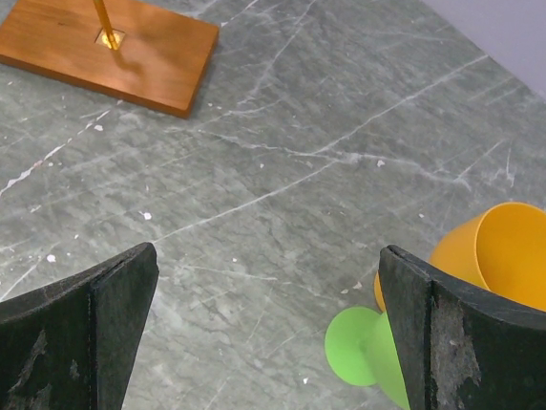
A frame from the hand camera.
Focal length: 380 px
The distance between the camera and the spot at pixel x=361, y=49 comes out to 19 in.
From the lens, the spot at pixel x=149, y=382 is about 13 in away.
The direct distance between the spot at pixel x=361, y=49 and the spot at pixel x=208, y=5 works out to 8 in.
